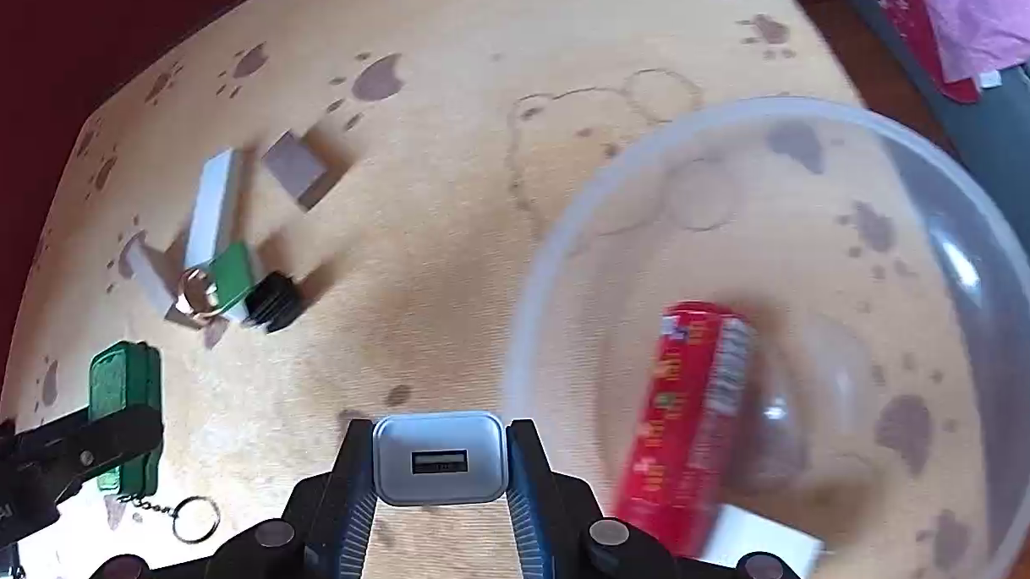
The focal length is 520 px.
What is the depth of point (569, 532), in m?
0.079
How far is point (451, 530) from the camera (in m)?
0.201
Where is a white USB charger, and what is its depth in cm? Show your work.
Pixel: (441, 457)
Edges: (438, 413), (442, 504)
Size in pixels = √((442 - 438)² + (504 - 413)²) = 91 px
Real size ≈ 2.1 cm
Depth = focal length · real size / size in pixels = 520 · 2.1 / 91 = 12.0 cm
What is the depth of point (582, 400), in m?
0.200
